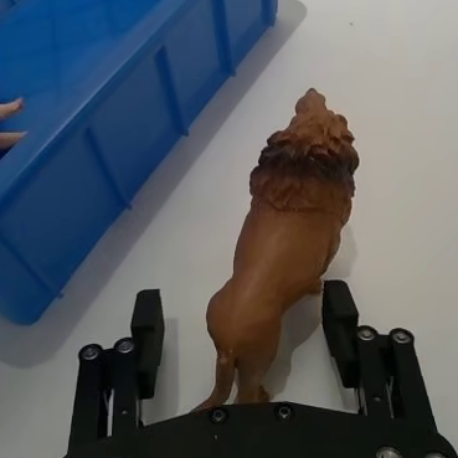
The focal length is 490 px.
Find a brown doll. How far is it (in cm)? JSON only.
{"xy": [300, 180], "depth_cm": 14.6}
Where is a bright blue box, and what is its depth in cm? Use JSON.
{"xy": [111, 0], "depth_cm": 31.1}
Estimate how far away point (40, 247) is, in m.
0.172
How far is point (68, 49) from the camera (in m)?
0.287
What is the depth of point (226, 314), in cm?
13.5
